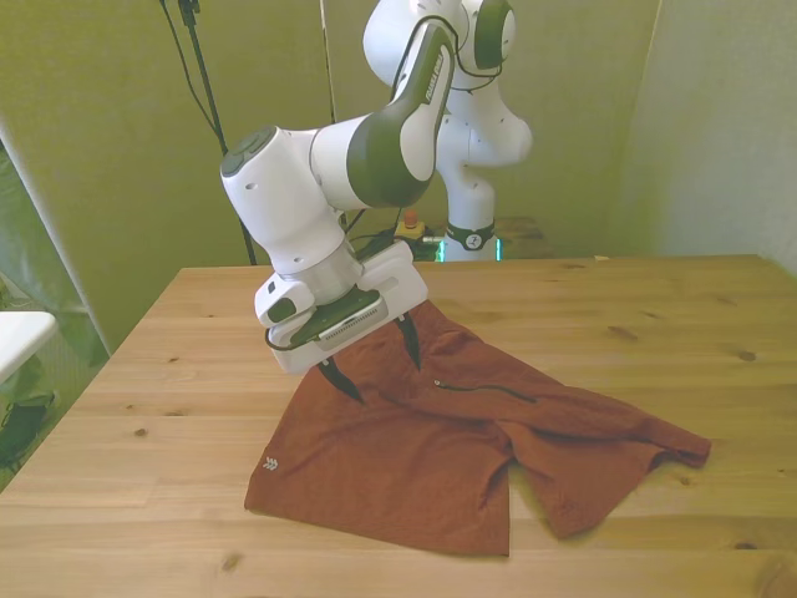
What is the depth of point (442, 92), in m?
0.558
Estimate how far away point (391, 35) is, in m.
0.587
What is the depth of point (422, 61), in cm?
53.3
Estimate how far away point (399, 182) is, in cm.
47.9
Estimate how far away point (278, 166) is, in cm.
46.2
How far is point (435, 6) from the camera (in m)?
0.625
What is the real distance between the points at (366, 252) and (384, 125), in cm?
14.9
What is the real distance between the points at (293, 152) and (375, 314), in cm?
21.0
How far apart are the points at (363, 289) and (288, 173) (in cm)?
16.3
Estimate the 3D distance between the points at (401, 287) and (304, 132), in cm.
20.4
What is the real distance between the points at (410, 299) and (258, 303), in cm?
17.8
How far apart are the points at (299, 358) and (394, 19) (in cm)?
42.9
